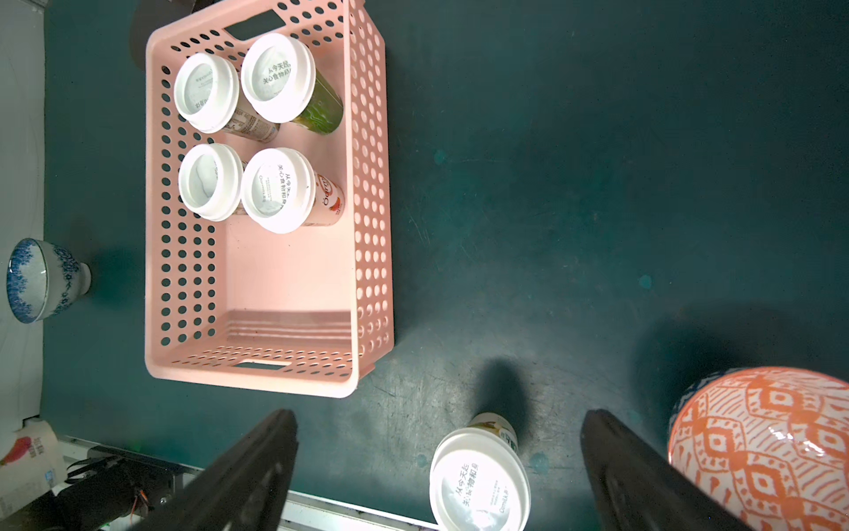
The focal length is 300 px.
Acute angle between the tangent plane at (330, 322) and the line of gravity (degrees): 89
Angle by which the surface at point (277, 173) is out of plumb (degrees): 79
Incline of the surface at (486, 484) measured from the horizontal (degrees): 5
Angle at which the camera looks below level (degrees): 70
